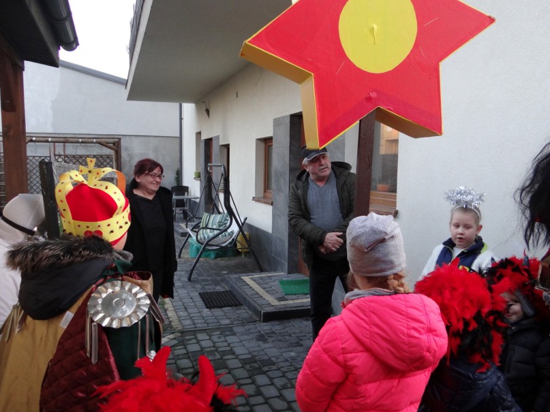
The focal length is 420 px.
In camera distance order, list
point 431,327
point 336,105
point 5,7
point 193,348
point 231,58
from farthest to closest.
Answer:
point 231,58 > point 193,348 > point 5,7 > point 336,105 > point 431,327

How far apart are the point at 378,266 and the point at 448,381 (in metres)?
0.59

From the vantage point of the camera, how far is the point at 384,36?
5.22ft

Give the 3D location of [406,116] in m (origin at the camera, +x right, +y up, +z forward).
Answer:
(0.52, 0.35, 1.65)

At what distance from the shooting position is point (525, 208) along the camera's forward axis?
5.19ft

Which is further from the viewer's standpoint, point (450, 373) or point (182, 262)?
point (182, 262)

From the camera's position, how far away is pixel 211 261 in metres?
7.52

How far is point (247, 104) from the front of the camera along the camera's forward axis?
7888 millimetres

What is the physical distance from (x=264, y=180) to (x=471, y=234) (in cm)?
543

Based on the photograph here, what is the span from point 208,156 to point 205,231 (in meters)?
4.27

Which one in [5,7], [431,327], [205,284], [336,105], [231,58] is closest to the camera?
[431,327]

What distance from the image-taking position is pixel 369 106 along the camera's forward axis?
5.19 feet

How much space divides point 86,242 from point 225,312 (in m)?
3.64

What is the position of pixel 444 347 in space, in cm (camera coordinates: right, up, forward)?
(54, -45, 132)

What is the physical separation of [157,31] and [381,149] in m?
3.80

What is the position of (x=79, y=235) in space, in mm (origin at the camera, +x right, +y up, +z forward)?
(-746, -112, 1590)

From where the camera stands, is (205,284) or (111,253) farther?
(205,284)

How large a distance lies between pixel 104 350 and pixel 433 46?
1633mm

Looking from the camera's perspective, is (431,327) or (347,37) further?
(347,37)

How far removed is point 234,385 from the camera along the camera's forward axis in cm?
142

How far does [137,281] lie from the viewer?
1.42 metres

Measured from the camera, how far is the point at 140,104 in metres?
18.3

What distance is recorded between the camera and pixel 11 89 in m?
3.79
